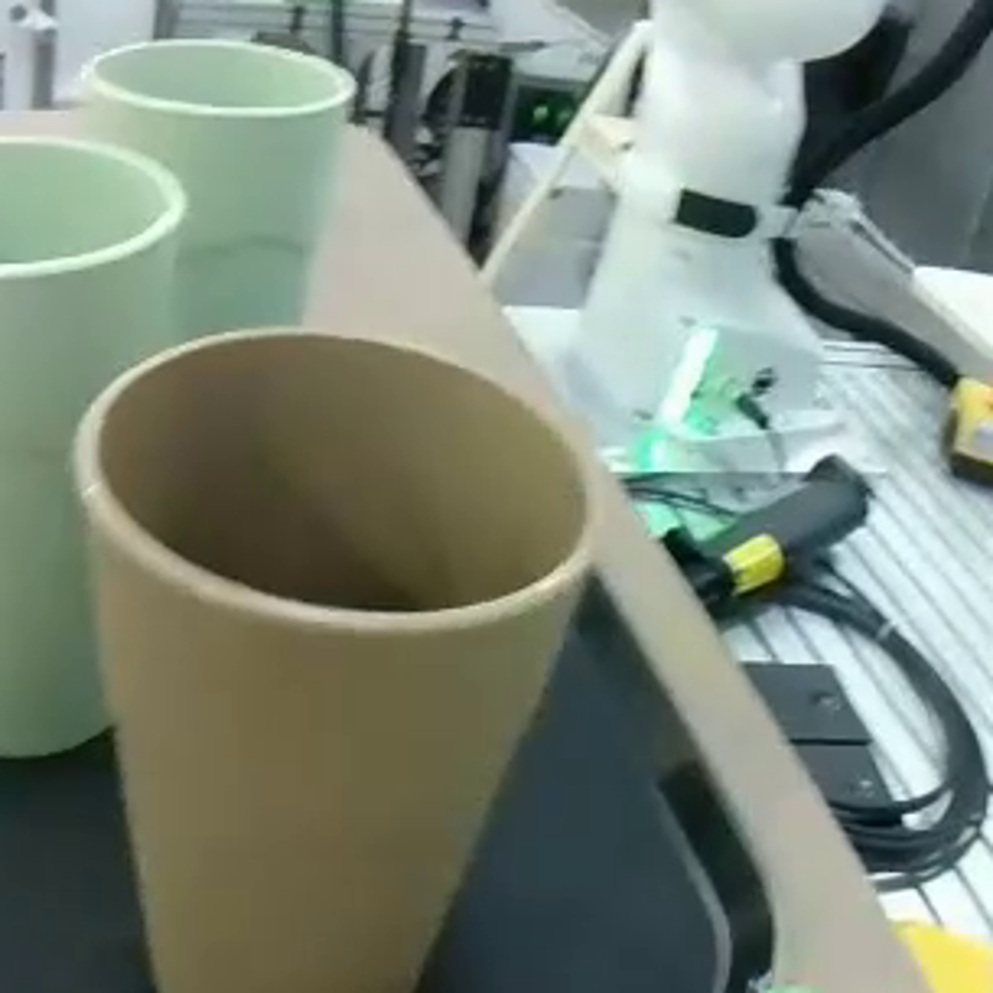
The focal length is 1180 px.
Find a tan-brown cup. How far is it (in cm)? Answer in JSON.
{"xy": [340, 529], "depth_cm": 24.1}
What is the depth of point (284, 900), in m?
0.205
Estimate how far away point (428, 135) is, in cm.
210.3
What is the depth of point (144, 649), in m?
0.173
